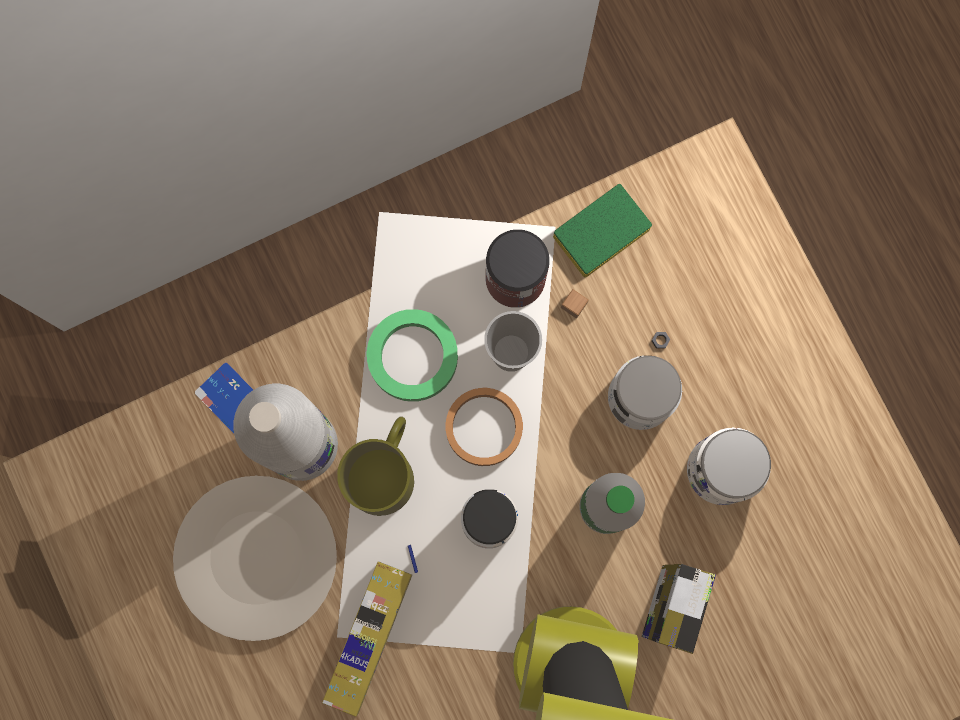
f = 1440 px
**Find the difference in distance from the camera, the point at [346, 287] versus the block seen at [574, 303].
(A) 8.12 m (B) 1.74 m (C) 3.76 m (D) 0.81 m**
D

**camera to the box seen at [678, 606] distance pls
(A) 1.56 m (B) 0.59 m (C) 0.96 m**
A

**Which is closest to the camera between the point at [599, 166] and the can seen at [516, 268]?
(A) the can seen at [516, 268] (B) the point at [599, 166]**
A

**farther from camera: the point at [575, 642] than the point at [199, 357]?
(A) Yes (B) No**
B

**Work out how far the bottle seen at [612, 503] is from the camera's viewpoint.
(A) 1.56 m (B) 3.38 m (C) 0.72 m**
A

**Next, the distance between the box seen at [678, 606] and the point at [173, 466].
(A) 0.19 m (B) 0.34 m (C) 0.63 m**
C

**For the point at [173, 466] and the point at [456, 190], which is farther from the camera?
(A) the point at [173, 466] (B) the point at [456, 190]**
B

